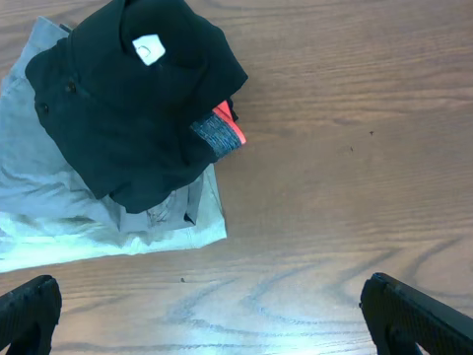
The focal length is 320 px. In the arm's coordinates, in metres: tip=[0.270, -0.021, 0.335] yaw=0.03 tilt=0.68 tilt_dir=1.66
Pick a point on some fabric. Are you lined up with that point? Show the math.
Fabric: at (118, 107)
Where the gripper would land, going straight down: (222, 260)
Offset right in the picture: about -0.108 m
Offset up in the picture: about 0.159 m
Picture right, in the arm's axes = (cos(yaw), sin(yaw)) = (cos(0.03), sin(0.03)) = (1.000, 0.030)
Picture up, in the arm's axes = (-sin(yaw), cos(yaw)) = (-0.030, 1.000)
Move = offset right * picture right + offset up * picture up = -0.108 * (1.000, 0.030) + 0.159 * (-0.030, 1.000) = (-0.113, 0.156) m
Target = tip + move = (0.270, -0.021) + (-0.113, 0.156) = (0.157, 0.135) m
Length of the move = sqrt((-0.113)^2 + 0.156^2) = 0.193 m
Lined up (within 0.02 m)? 0.193 >= 0.02, so no
